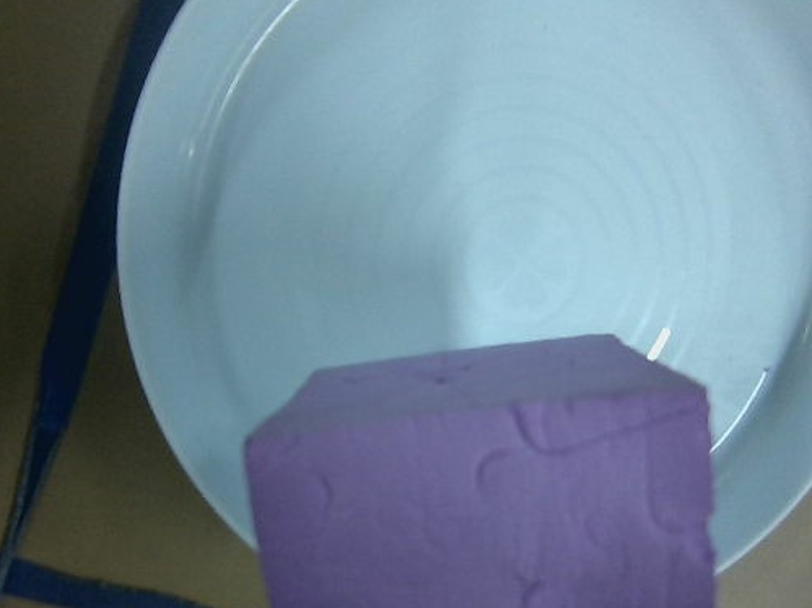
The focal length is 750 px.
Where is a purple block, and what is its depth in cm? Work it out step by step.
Pixel: (480, 519)
Endpoints: (263, 561), (712, 551)
Apparent span = √((712 - 263)² + (561 - 551)²) = 449 px
Physical span ≈ 6.0 cm
Distance = focal length × physical span / apparent span = 750 × 6.0 / 449 = 10.0 cm
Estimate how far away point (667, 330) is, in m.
0.208
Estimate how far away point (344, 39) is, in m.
0.178
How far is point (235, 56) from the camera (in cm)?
17.3
